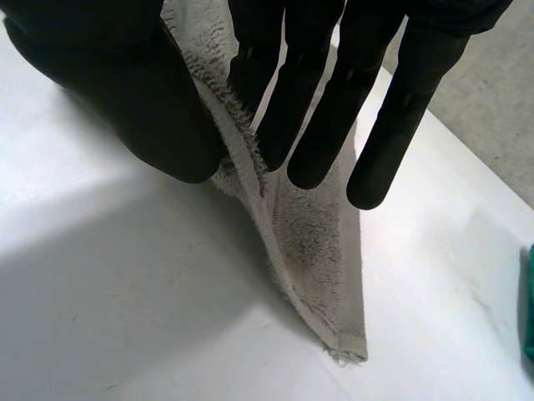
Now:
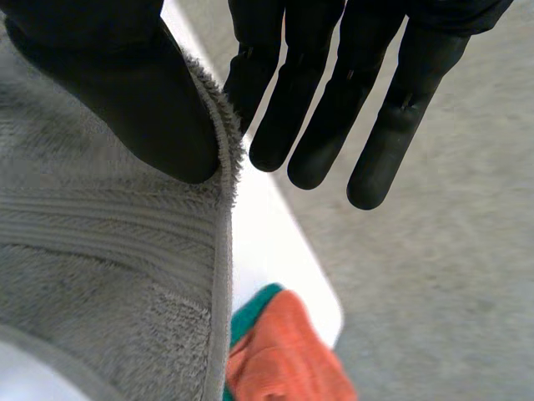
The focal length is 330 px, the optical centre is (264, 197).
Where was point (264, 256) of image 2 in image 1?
[493, 211]
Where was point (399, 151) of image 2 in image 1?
on the gripper
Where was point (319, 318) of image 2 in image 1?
out of view
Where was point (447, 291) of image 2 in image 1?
out of view
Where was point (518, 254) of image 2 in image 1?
out of view
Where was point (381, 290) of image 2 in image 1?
out of view
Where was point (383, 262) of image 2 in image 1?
out of view
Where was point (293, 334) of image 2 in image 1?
out of view
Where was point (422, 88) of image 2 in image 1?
on the gripper
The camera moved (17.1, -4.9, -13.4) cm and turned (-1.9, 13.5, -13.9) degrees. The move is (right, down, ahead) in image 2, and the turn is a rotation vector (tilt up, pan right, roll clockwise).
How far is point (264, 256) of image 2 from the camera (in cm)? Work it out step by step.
In image 1: (493, 211)
Lens distortion: small
With the camera's turn undone = (493, 211) rotated by (1.9, -13.5, 13.9) degrees = (385, 239)
Shift in x = 385 - 264 = 121 px
Pixels from centre = 385 - 264 = 121 px
Depth = (focal length × move right - pixels from centre × move ahead) / shift = (330 × 17.1 - 121 × (-13.4)) / 121 = (5643 - (-1621.4)) / 121 = 7264.4 / 121 = 60.0 cm
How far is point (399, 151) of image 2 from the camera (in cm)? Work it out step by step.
In image 1: it moves with the camera, so can't triangulate
Estimated depth ≈ 11.6 cm
